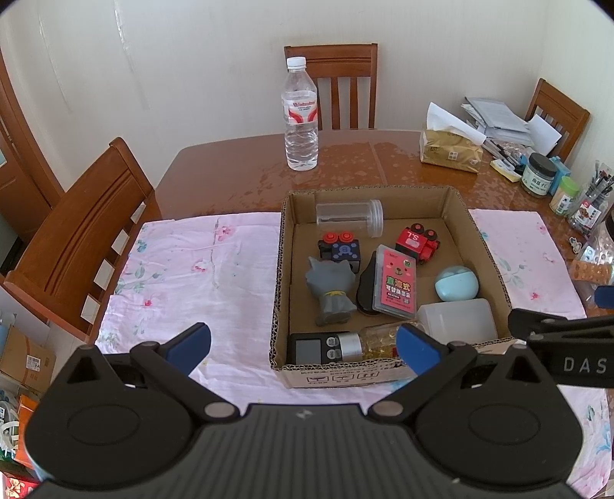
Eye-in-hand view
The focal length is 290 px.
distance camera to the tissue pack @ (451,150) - 48.6cm
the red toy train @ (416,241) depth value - 34.8cm
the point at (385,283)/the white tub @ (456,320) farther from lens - the point at (385,283)
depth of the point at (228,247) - 41.7cm
